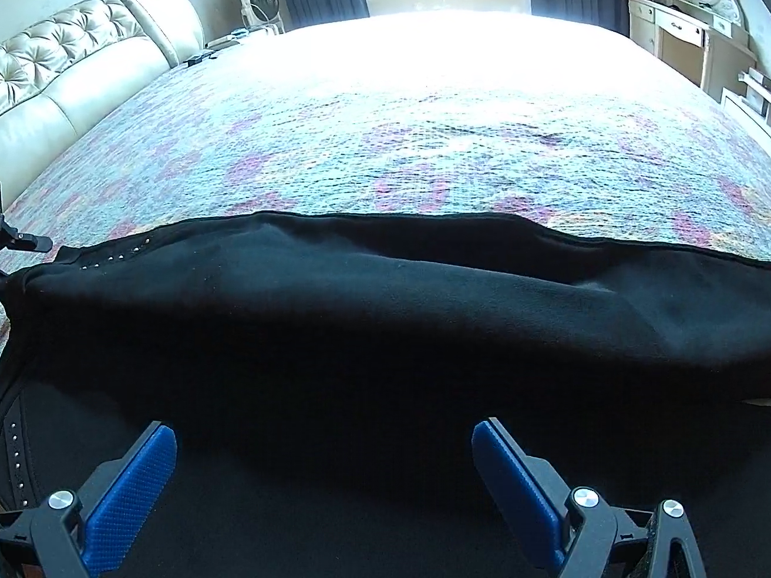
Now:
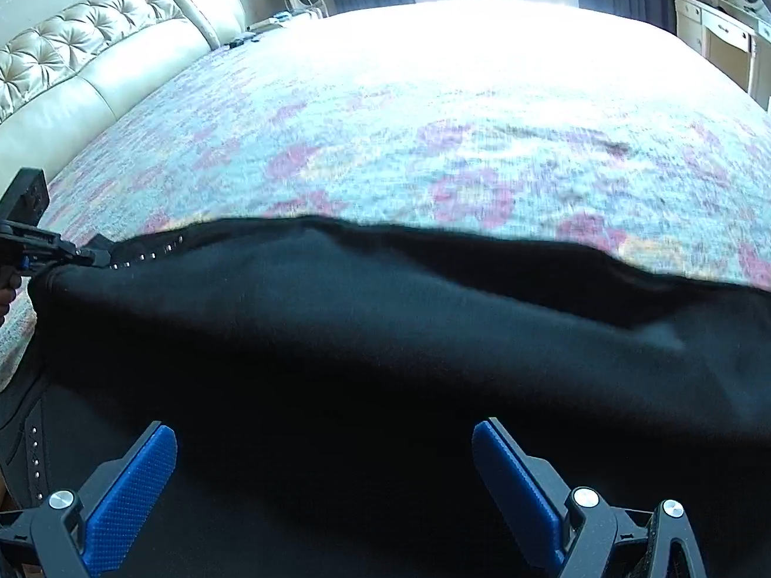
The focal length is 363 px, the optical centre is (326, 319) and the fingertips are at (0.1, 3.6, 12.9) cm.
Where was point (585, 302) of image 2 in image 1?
[520, 264]
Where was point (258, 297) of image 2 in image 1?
[224, 282]
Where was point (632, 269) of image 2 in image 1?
[560, 237]
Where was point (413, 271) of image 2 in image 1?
[358, 250]
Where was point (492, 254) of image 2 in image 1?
[428, 232]
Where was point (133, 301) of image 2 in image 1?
[108, 294]
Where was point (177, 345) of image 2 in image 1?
[151, 328]
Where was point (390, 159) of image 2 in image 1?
[337, 161]
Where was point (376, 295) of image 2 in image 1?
[322, 267]
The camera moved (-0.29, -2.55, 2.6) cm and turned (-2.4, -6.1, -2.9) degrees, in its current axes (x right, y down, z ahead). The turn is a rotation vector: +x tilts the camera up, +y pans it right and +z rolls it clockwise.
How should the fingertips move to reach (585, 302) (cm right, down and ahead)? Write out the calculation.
In image 1: (520, 264)
Lens distortion: significant, but it mostly cancels in the depth
Corrected for the turn = (520, 264) rotated by (2.4, 6.1, 2.9) degrees = (578, 256)
Shift in y = 256 - 302 = -46 px
Pixels from centre = 256 - 319 = -63 px
Depth = (focal length × move down - pixels from centre × move ahead) / shift = (363 × (-2.55) - (-63) × 2.6) / (-46) = (-925.65 - (-163.8)) / (-46) = -761.85 / (-46) = 16.6 cm
Right of the camera ≈ 14.6 cm
Down from the camera ≈ -1.0 cm
Offset = (right, down, depth) - fingertips = (14.6, -1.0, 16.6) - (0.1, 3.6, 12.9) = (14.5, -4.6, 3.7) cm
Is that point where the fingertips would close? no
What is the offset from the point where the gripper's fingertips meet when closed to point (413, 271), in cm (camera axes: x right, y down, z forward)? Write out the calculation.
In image 1: (358, 250)
Lens distortion: small
Corrected for the turn = (358, 250) rotated by (2.4, 6.1, 2.9) degrees = (402, 236)
Shift in y = 236 - 271 = -35 px
Pixels from centre = 236 - 319 = -83 px
Depth = (focal length × move down - pixels from centre × move ahead) / shift = (363 × (-2.55) - (-83) × 2.6) / (-35) = (-925.65 - (-215.8)) / (-35) = -709.85 / (-35) = 20.3 cm
Right of the camera ≈ 5.0 cm
Down from the camera ≈ -2.8 cm
Offset = (right, down, depth) - fingertips = (5.0, -2.8, 20.3) - (0.1, 3.6, 12.9) = (4.9, -6.4, 7.4) cm
Is that point where the fingertips would close? no
